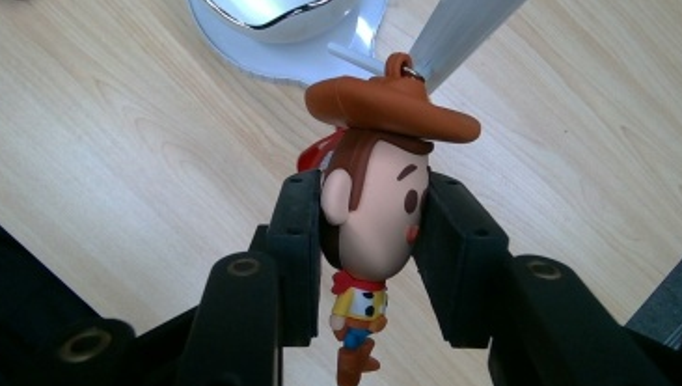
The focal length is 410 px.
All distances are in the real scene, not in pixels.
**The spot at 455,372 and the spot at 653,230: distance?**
216 millimetres

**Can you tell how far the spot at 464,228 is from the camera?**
It's roughly 81 millimetres from the lens.

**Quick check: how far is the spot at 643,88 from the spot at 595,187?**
Around 99 millimetres, point to point.

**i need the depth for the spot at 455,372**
Depth: 349 millimetres.

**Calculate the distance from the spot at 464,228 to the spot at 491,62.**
It comes to 314 millimetres.

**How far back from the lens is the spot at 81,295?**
About 327 millimetres from the camera.

